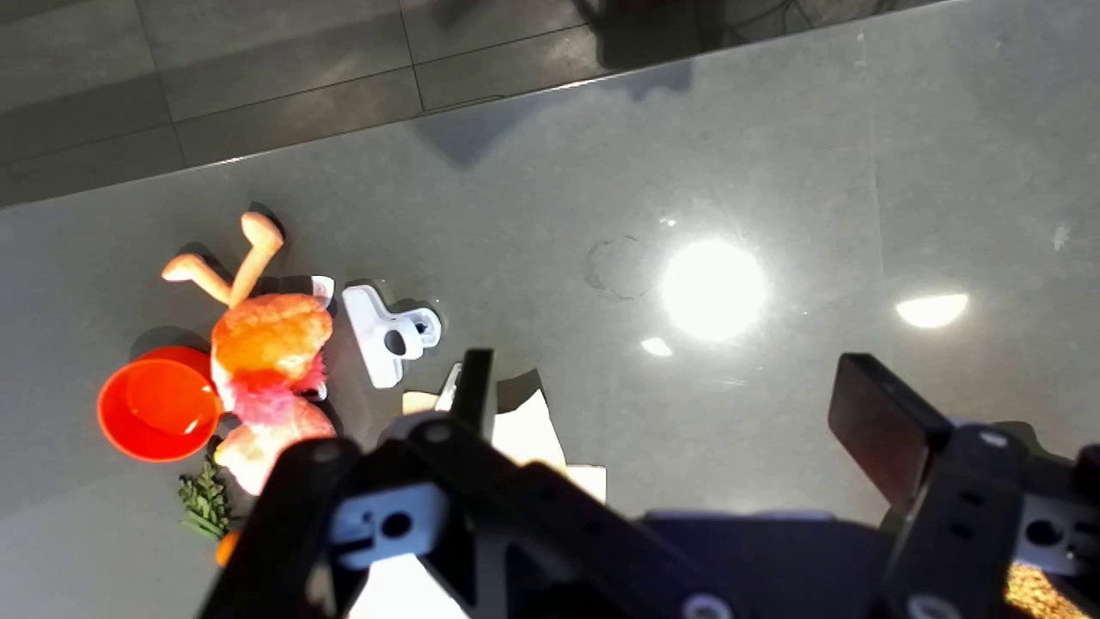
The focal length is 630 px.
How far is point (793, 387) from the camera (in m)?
0.495
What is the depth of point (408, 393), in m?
0.538
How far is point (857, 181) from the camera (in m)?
0.453
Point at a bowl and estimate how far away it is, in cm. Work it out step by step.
Location: (158, 405)
Edges: (134, 362), (182, 458)
Size in the image = √((182 − 134)² + (458 − 362)²) = 107 px
Physical size ≈ 8.9 cm
Distance = focal length × physical size / size in the image = 630 × 8.9 / 107 = 52.4 cm
